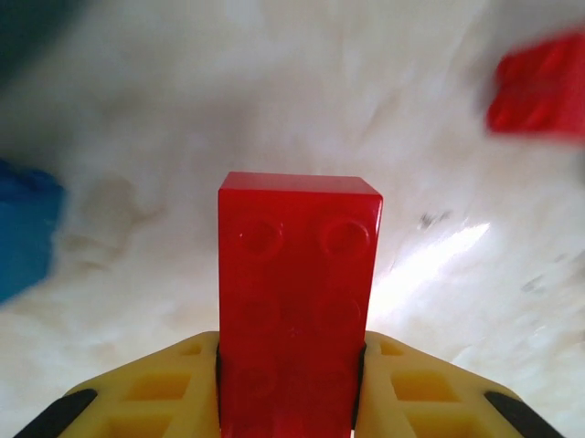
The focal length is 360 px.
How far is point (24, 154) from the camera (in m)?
0.133
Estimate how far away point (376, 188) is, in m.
0.140
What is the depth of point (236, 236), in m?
0.069
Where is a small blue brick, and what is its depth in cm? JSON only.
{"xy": [31, 195], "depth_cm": 11.6}
